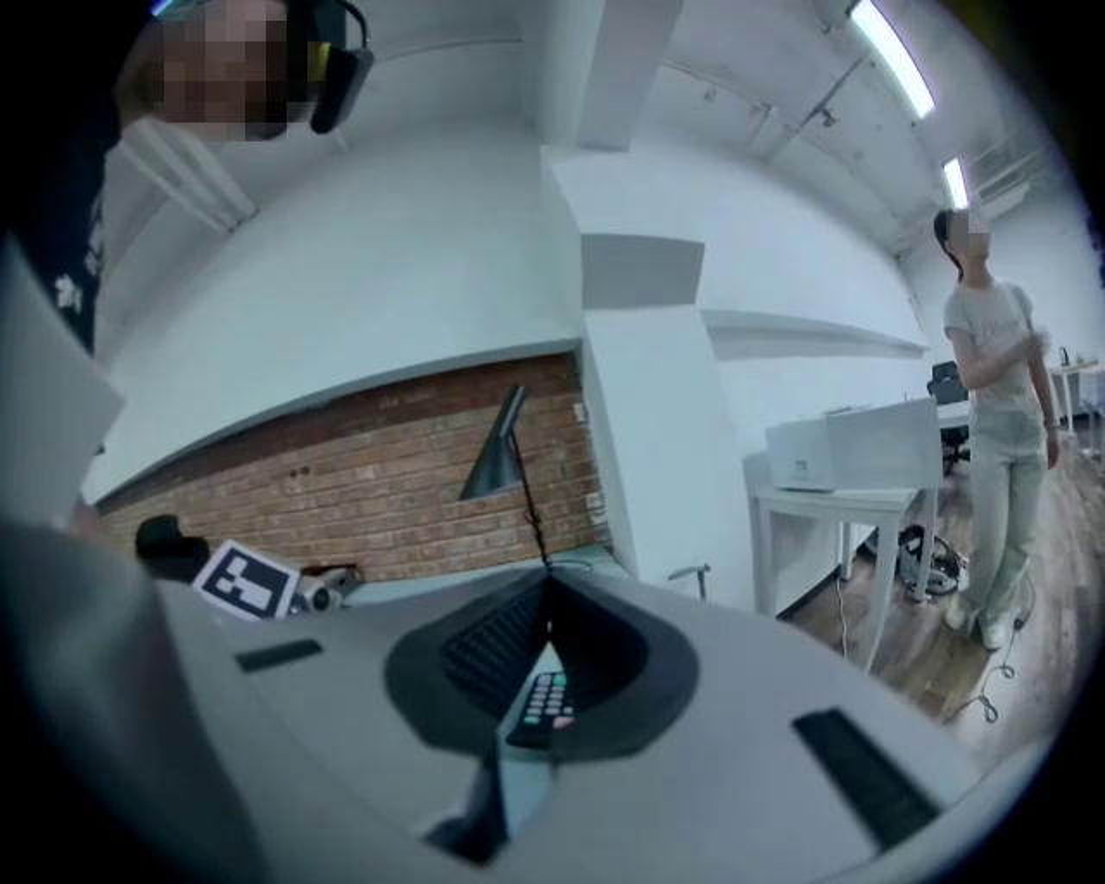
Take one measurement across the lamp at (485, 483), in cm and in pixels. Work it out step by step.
Actual size ≈ 13.2 cm
Edges: (463, 487), (525, 478)
Apparent size = √((525 - 463)² + (487 - 478)²) = 63 px
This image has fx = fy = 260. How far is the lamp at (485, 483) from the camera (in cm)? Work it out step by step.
Depth = focal length × actual size / apparent size = 260 × 13.2 / 63 = 54.5 cm
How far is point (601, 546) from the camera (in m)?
0.79
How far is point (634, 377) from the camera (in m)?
0.69
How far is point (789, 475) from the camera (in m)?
0.75
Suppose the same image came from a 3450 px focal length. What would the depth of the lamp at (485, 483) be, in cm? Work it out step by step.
Depth = focal length × actual size / apparent size = 3450 × 13.2 / 63 = 722.9 cm
